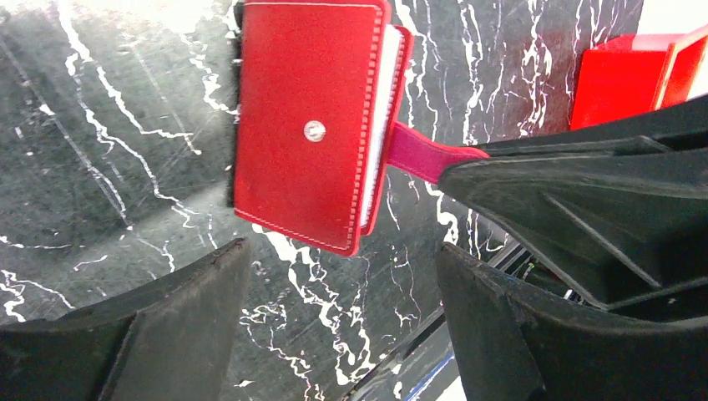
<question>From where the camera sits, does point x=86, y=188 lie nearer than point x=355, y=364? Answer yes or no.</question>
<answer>yes</answer>
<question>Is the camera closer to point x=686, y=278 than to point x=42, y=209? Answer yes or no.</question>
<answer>yes</answer>
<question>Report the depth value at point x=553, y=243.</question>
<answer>14.1 cm</answer>
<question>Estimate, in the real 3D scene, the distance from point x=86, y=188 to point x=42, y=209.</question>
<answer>1.7 cm</answer>
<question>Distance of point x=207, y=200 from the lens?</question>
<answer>18.8 cm</answer>
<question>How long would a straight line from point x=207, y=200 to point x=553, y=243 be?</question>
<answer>16.2 cm</answer>
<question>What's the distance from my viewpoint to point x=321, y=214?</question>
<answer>16.5 cm</answer>
